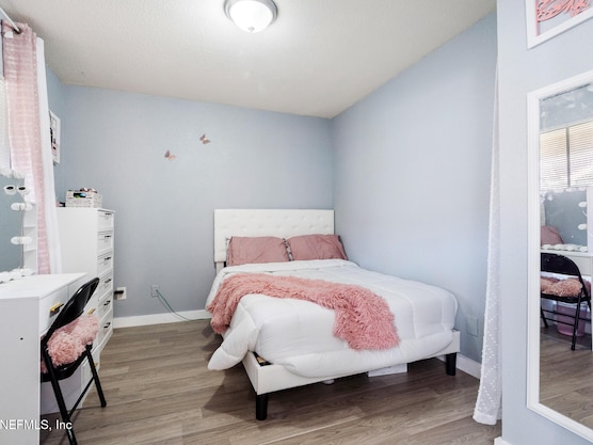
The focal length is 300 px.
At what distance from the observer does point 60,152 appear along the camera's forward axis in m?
2.92

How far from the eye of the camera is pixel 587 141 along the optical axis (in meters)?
1.17

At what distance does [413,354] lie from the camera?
1912 millimetres

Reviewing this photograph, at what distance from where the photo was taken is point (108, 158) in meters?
3.14

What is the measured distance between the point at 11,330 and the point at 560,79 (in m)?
2.52

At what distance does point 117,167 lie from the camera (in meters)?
3.17

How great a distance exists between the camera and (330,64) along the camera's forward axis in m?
2.65

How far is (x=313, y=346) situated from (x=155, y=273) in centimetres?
228

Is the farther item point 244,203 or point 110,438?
point 244,203

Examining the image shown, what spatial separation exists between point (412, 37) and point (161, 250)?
310 centimetres

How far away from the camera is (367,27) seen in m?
2.14

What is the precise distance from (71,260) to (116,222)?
33.6 inches

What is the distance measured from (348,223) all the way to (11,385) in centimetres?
314

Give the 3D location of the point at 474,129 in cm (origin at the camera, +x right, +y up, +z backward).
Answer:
(127, 66, -213)

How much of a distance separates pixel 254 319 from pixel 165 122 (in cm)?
261

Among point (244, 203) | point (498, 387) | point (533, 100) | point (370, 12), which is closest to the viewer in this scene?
point (533, 100)

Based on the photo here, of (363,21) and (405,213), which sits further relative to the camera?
(405,213)

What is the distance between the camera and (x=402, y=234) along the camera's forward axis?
2811 millimetres

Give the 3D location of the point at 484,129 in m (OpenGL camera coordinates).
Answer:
(1.30, 0.64, -2.05)

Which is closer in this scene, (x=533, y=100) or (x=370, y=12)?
(x=533, y=100)

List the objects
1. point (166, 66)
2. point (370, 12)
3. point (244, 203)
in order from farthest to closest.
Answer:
point (244, 203) → point (166, 66) → point (370, 12)

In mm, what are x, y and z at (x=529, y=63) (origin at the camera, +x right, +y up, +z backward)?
(1026, 699, -1311)

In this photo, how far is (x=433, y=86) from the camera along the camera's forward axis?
2.46 metres
